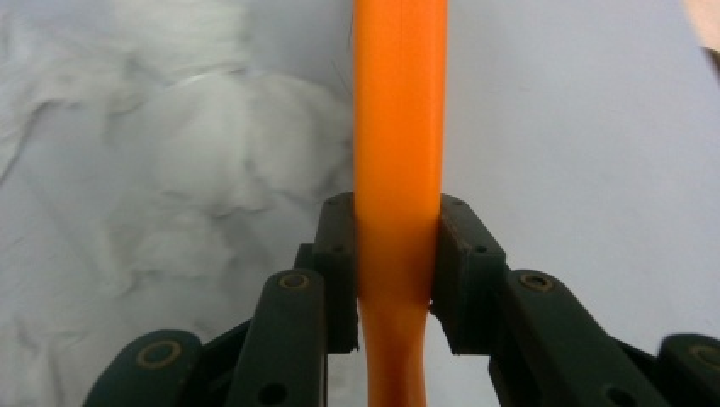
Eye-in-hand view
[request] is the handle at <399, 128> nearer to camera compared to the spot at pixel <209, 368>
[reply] No
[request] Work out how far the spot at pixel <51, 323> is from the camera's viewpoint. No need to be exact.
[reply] 5in
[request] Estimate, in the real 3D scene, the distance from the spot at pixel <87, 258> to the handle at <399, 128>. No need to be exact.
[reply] 5in
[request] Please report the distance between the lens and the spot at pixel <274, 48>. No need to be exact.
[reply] 6in
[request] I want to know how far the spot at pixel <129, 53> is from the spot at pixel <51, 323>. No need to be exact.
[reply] 4in
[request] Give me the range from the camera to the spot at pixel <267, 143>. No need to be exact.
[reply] 6in
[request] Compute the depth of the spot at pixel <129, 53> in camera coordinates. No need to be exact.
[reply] 6in
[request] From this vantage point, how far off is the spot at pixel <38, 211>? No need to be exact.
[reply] 5in
